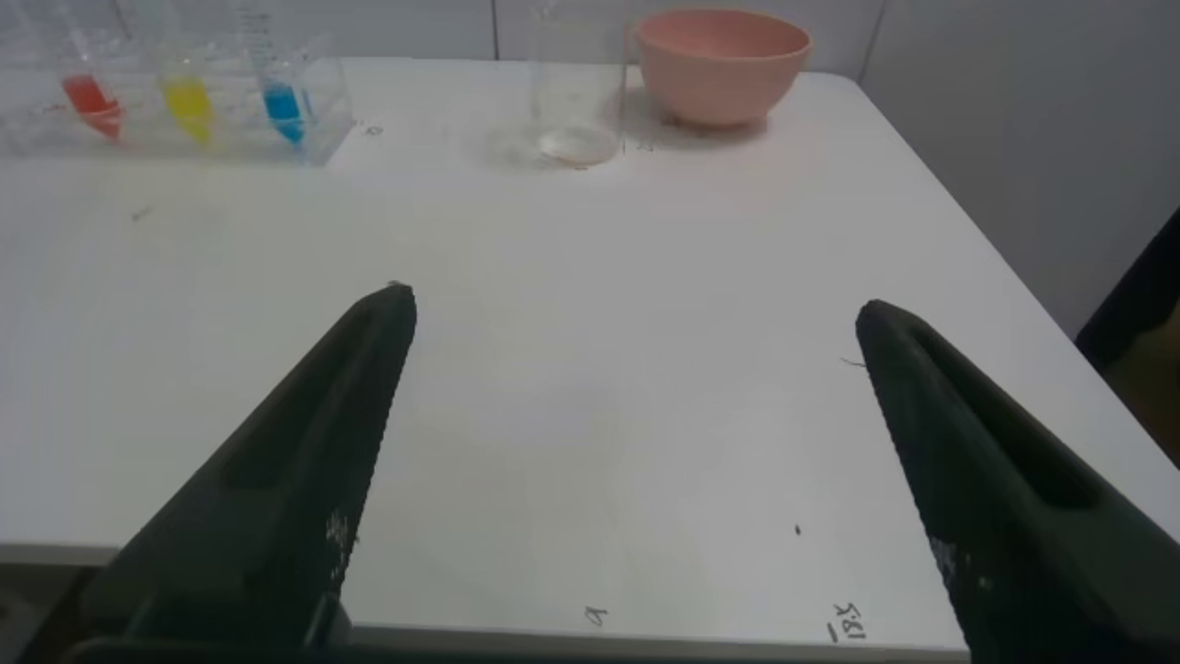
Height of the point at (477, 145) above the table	0 mm
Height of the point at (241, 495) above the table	154 mm
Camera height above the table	218 mm
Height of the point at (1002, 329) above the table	0 mm
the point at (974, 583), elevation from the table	137 mm
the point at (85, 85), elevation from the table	51 mm
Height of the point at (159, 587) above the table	156 mm
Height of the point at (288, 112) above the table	38 mm
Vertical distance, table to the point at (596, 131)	24 mm
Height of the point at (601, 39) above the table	93 mm
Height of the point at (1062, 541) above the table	155 mm
